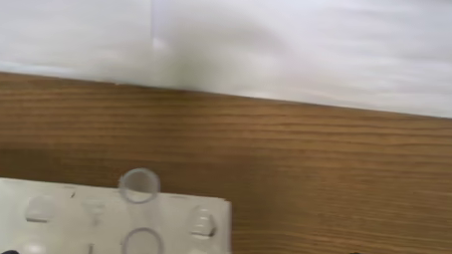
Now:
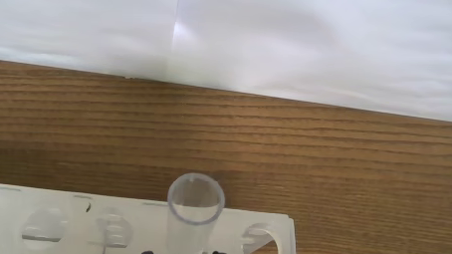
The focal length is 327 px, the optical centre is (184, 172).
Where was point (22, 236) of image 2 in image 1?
[26, 217]
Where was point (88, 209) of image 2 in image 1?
[72, 196]
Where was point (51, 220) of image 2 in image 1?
[49, 205]
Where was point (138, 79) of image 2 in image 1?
[126, 85]
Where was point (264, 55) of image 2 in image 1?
[232, 62]
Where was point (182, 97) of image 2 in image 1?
[164, 99]
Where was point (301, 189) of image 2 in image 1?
[266, 177]
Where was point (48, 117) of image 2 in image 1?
[50, 121]
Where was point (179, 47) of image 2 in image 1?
[158, 58]
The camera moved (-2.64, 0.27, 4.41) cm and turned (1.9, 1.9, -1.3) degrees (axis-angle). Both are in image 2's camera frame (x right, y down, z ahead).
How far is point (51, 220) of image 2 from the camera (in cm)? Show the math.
Match in image 1: (49, 205)
Lens distortion: small
Without the rotation = (49, 205) rotated by (-1.9, -1.9, 1.3) degrees = (35, 213)
Disparity in x = 35 - 51 = -16 px
Pixels from centre = 35 - 184 = -149 px
Depth = (focal length * move right - pixels from centre * move ahead) / disparity = (327 * (-2.64) - (-149) * 4.41) / (-16) = (-863.28 - (-657.09)) / (-16) = -206.19 / (-16) = 12.9 cm
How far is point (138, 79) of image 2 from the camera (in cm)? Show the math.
Match in image 1: (126, 85)
Lens distortion: small
Without the rotation = (126, 85) rotated by (-1.9, -1.9, 1.3) degrees = (117, 95)
Disparity in x = 117 - 138 = -21 px
Pixels from centre = 117 - 184 = -67 px
Depth = (focal length * move right - pixels from centre * move ahead) / disparity = (327 * (-2.64) - (-67) * 4.41) / (-21) = (-863.28 - (-295.47)) / (-21) = -567.81 / (-21) = 27.0 cm
